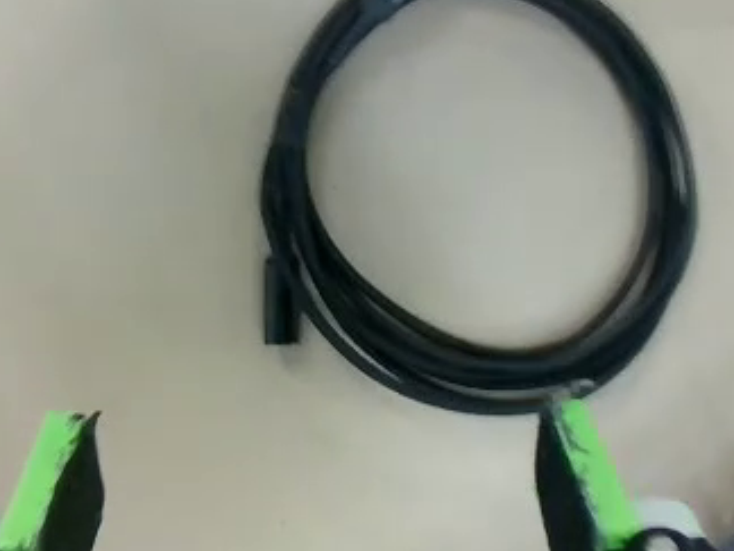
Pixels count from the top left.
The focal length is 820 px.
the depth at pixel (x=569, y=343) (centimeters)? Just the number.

30.0

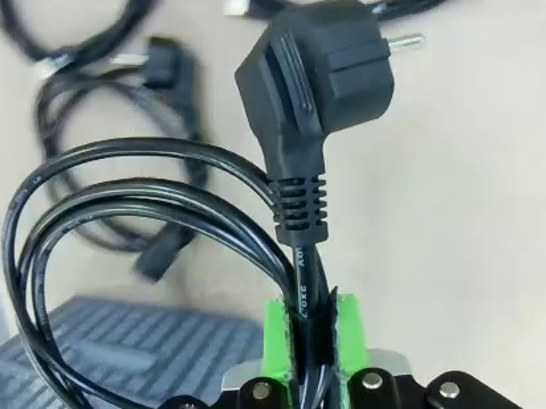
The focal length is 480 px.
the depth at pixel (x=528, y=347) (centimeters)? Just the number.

32.4

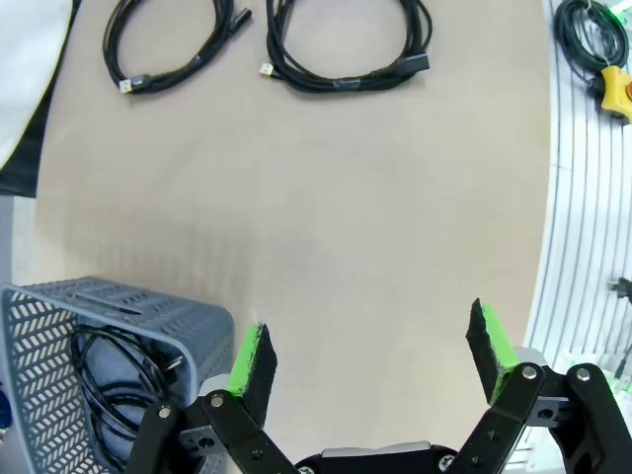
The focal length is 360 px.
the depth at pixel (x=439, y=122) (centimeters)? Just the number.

32.3

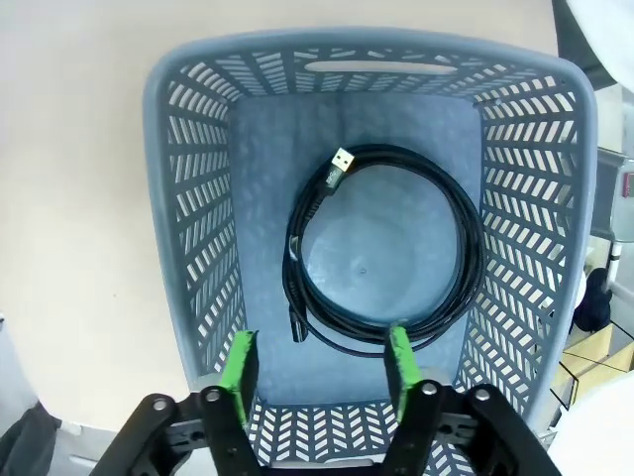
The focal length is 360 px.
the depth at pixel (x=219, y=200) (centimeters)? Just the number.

23.2

